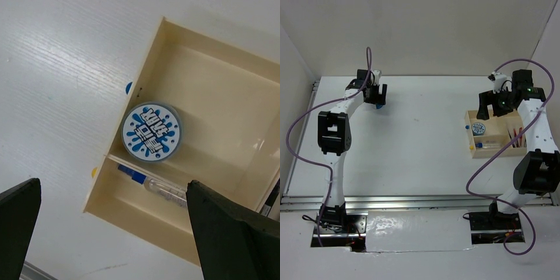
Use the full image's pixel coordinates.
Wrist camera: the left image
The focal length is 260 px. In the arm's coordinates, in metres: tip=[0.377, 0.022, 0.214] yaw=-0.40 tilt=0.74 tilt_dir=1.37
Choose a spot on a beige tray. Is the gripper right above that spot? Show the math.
Beige tray: at (274, 75)
Spot straight below the gripper: (138, 152)
Offset right in the picture ~ 0.140 m
Offset up in the picture ~ 0.082 m
Picture right, in the arm's axes = (cos(yaw), sin(yaw)) = (cos(-0.40), sin(-0.40)) = (0.921, -0.389)
Picture up, in the arm's axes = (-sin(yaw), cos(yaw)) = (0.389, 0.921)
Move = offset right * picture right + offset up * picture up = 0.140 * (0.921, -0.389) + 0.082 * (0.389, 0.921) = (0.161, 0.021) m
Goal = tip + move = (0.377, 0.022) + (0.161, 0.021) = (0.538, 0.043) m
Distance to move = sqrt(0.161**2 + 0.021**2) = 0.162 m
Lined up (within 0.02 m)? 0.162 >= 0.02, so no
